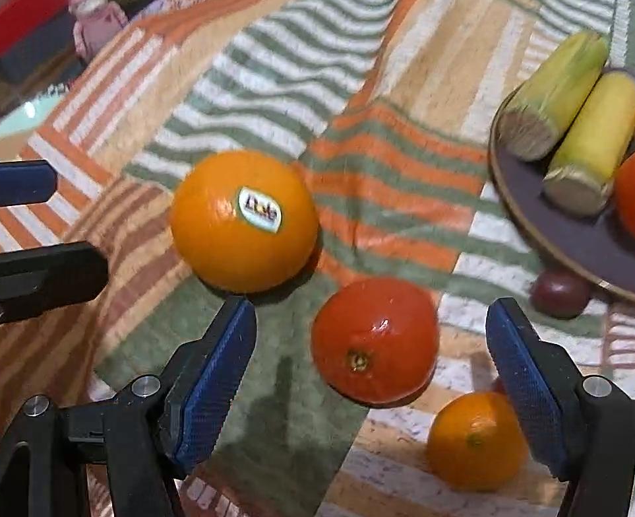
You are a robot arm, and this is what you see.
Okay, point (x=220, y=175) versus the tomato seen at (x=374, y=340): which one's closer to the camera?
The tomato seen at (x=374, y=340)
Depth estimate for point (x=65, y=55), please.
71.7 centimetres
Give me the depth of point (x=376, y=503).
11.6 centimetres
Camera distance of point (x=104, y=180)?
25.6 centimetres
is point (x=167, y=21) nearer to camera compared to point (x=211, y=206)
No
